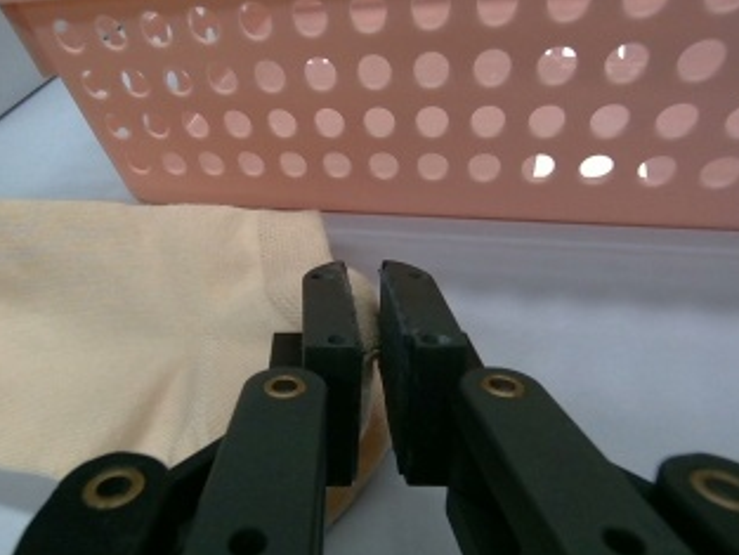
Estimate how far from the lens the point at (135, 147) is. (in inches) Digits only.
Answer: 6.8
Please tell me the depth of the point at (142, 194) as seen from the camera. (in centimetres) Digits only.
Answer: 19.0
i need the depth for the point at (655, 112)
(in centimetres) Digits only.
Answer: 13.2
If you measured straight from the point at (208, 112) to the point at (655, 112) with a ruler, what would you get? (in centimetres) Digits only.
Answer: 12.2
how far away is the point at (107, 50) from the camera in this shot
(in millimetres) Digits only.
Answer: 143
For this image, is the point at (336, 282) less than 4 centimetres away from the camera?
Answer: No.
